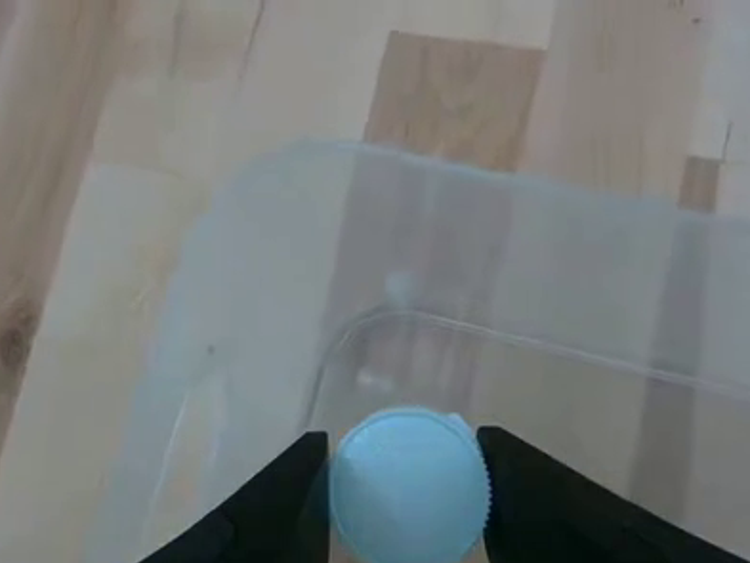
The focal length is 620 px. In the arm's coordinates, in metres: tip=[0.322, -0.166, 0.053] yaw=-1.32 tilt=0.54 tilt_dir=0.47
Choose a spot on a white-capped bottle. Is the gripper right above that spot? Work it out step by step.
White-capped bottle: at (409, 491)
Going straight down, the gripper lands at: (400, 457)
Offset right in the image ~ 0.002 m
Offset up in the image ~ -0.006 m
Image right, in the arm's axes = (cos(yaw), sin(yaw)) = (cos(-1.32), sin(-1.32)) = (0.248, -0.969)
Image up, in the arm's axes = (-sin(yaw), cos(yaw)) = (0.969, 0.248)
Move = offset right * image right + offset up * image up = 0.002 * (0.248, -0.969) + (-0.006) * (0.969, 0.248) = (-0.005, -0.003) m
Target = tip + move = (0.322, -0.166) + (-0.005, -0.003) = (0.317, -0.169) m
Distance to move = sqrt((-0.005)**2 + (-0.003)**2) = 0.006 m
Lined up (within 0.02 m)? 0.006 < 0.02, so yes
